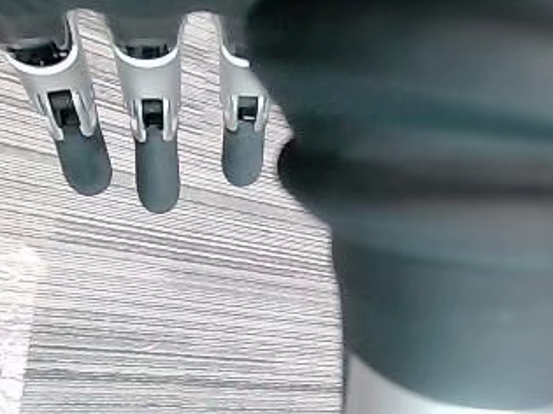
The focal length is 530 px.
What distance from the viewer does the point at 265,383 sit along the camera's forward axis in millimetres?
657

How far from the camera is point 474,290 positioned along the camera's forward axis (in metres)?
0.06

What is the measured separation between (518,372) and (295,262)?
25.74 inches

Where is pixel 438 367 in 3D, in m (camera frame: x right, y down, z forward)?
(0.020, 0.021, 0.070)

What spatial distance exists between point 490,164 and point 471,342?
0.078 feet

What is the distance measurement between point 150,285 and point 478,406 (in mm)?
552

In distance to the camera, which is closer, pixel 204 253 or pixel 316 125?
pixel 316 125

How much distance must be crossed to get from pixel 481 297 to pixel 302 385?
0.66 m

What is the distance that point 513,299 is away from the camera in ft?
0.21

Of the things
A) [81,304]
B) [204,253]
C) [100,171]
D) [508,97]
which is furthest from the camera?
[204,253]

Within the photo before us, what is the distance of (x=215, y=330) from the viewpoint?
2.065 ft

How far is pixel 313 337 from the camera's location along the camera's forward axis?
2.343 feet

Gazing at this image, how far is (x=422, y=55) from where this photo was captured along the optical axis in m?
0.05

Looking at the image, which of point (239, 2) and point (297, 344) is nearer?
point (239, 2)

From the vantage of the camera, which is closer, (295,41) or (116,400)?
(295,41)

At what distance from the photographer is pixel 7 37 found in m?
0.10

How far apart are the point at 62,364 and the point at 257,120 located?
45.5 centimetres

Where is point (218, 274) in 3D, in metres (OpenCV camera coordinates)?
(-0.072, 0.084, 0.649)

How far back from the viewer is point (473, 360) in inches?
2.72

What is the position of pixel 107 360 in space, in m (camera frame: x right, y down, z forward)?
(-0.183, 0.167, 0.543)

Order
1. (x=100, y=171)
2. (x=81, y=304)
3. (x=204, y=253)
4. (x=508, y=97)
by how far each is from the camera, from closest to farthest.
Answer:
(x=508, y=97) → (x=100, y=171) → (x=81, y=304) → (x=204, y=253)

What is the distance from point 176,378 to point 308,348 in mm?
197

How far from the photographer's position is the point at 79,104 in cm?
13.8
